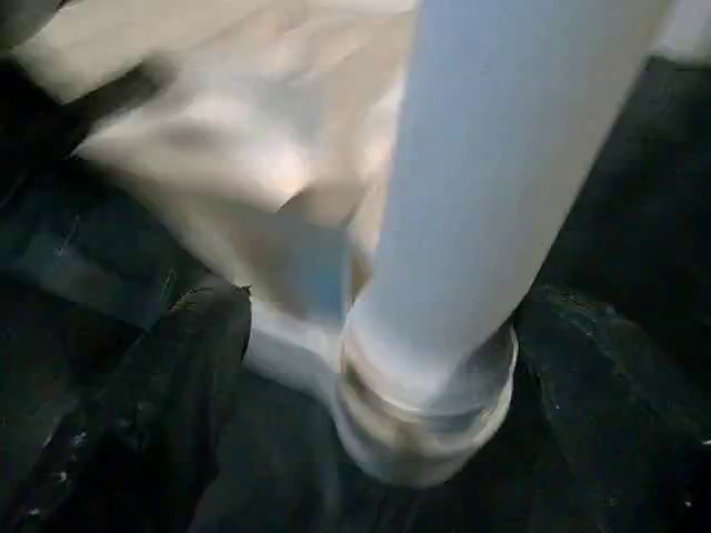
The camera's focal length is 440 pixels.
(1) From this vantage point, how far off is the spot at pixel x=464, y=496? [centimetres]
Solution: 19.4cm
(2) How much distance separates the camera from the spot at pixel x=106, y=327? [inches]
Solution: 9.3in
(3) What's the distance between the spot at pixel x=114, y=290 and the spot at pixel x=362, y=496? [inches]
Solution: 7.1in
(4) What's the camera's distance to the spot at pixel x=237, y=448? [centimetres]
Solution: 19.9cm
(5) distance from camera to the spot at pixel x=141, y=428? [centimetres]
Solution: 6.0cm
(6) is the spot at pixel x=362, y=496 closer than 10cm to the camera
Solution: No
